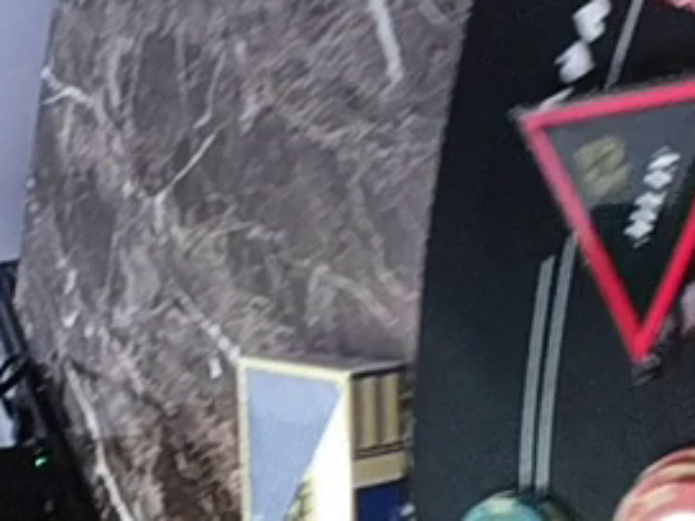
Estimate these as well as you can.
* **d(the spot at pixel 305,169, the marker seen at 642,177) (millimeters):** 147
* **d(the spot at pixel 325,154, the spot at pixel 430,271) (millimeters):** 66
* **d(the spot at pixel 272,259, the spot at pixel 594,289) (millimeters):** 147
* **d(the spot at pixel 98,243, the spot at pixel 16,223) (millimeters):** 238
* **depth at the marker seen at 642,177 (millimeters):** 168
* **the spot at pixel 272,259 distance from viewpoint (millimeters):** 314
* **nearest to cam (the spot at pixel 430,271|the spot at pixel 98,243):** spot at pixel 430,271
